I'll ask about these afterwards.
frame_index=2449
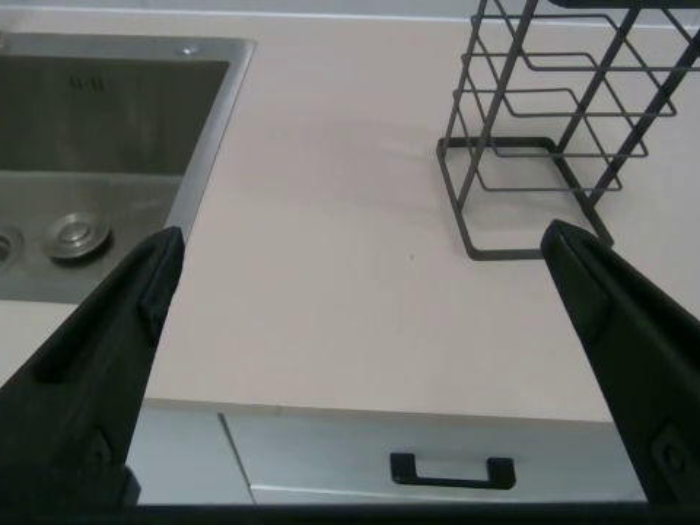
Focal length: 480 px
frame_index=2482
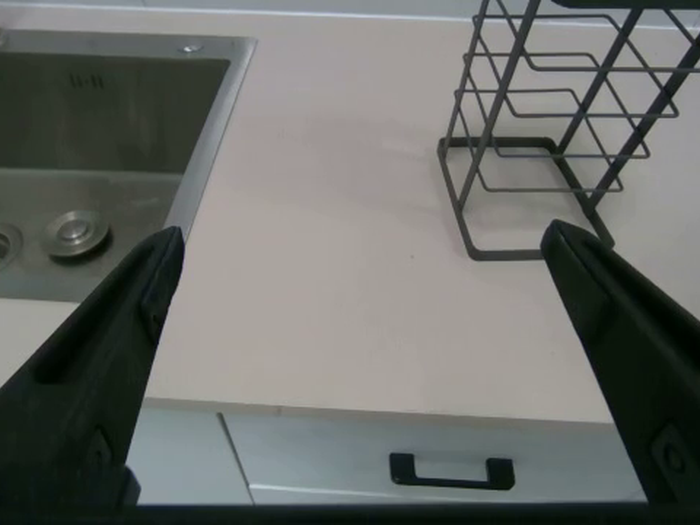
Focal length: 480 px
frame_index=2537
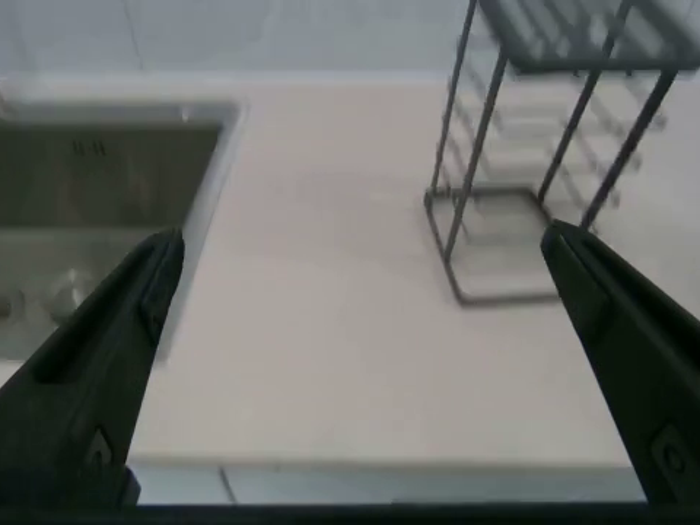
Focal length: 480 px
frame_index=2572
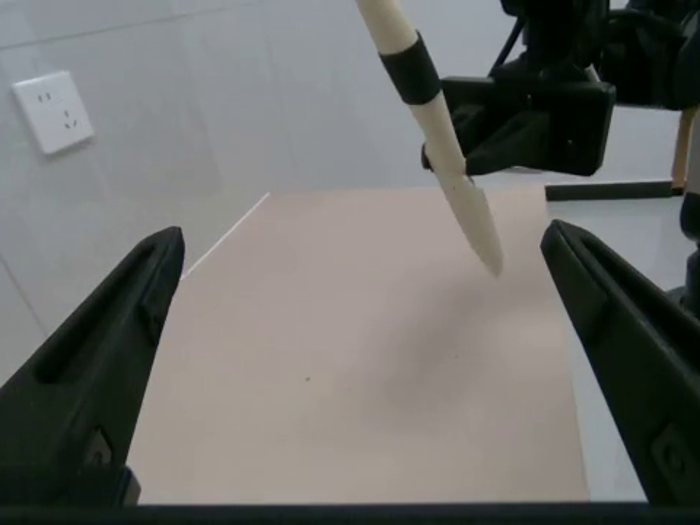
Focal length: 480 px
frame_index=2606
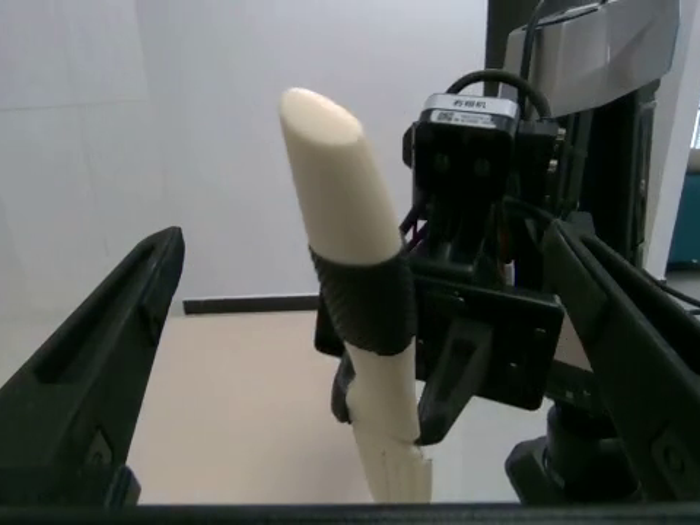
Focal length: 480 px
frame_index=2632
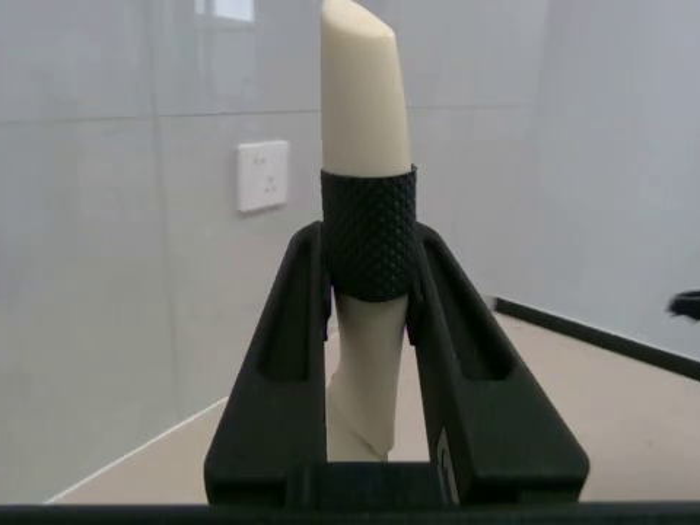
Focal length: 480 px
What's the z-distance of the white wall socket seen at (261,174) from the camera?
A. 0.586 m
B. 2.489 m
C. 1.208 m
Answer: A
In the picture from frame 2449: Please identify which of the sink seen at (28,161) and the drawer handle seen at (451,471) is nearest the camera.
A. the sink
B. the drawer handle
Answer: B
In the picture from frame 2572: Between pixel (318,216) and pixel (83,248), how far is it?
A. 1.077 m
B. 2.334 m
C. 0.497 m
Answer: C
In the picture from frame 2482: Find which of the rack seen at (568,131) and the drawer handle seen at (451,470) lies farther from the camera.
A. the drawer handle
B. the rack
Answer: B
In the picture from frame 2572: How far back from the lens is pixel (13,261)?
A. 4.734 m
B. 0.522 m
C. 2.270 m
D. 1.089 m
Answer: B
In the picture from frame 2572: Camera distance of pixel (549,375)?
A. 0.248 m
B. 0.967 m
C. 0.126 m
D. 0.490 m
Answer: D
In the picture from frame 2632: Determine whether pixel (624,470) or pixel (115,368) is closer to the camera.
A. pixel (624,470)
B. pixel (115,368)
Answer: B
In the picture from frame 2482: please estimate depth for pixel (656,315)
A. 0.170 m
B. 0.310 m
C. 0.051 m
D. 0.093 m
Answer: D
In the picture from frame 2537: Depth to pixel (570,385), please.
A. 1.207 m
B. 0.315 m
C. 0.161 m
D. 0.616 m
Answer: B
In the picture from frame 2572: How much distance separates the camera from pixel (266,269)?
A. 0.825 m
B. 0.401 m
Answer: A
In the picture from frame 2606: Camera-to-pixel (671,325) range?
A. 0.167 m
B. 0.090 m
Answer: B
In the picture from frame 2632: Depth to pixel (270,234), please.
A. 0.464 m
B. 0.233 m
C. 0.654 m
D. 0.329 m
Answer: C
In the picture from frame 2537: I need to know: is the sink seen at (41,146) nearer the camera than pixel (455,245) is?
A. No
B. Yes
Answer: A
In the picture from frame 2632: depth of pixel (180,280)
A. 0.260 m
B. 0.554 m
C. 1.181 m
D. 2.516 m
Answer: B
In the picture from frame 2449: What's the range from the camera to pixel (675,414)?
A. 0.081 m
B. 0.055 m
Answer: A
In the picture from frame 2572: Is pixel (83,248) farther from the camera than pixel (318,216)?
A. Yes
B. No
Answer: B
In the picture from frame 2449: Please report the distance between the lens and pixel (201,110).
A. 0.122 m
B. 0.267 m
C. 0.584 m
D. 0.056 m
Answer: C
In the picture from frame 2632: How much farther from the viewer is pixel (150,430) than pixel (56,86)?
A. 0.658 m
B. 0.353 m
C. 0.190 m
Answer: C
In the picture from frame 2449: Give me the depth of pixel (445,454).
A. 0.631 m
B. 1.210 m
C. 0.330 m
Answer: C
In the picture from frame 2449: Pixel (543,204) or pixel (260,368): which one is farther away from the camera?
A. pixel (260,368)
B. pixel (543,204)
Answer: B
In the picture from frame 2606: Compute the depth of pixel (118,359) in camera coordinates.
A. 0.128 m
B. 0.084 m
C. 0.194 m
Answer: B
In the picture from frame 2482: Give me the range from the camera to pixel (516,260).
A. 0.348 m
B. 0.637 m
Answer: A
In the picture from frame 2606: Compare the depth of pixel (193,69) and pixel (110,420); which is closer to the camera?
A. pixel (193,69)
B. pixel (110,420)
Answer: B
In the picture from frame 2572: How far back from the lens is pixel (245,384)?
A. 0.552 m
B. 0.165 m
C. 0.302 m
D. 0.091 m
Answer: A
